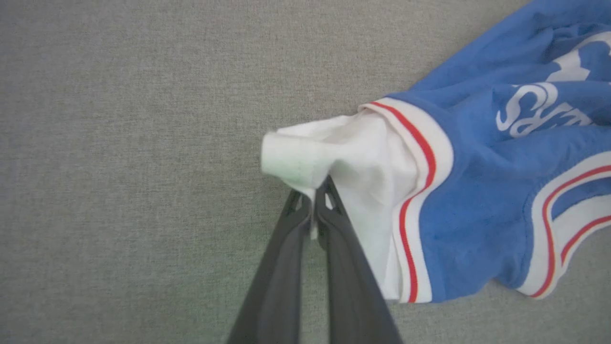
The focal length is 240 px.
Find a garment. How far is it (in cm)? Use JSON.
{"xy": [471, 173], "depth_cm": 15.2}
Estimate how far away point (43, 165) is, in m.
0.136
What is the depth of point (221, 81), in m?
0.160
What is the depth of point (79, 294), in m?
0.121
